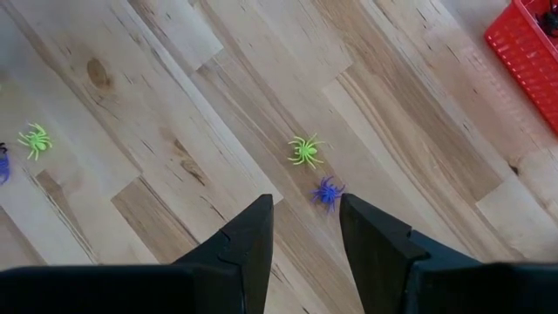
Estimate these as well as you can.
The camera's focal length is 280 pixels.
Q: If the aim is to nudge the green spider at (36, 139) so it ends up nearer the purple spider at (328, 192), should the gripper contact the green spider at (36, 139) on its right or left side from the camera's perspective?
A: left
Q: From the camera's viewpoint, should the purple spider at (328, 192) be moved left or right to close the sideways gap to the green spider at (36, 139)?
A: left
